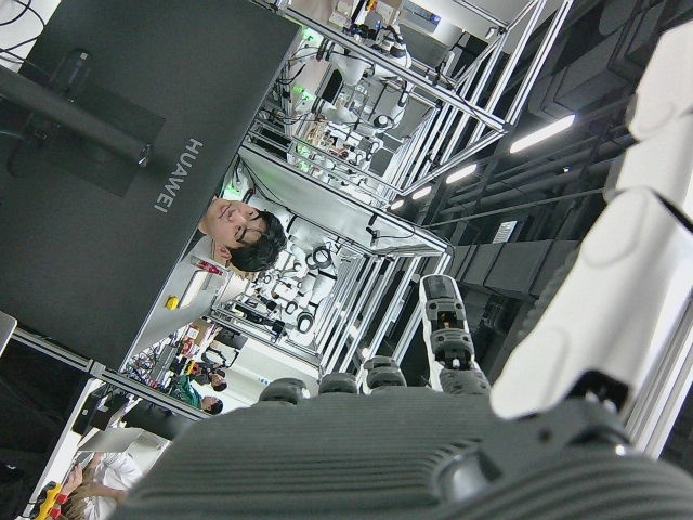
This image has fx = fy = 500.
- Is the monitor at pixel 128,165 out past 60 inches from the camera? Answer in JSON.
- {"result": false}
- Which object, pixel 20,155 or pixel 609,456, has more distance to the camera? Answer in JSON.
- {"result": "pixel 20,155"}
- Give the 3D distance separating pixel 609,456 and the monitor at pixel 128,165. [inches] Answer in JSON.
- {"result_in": 27.6}
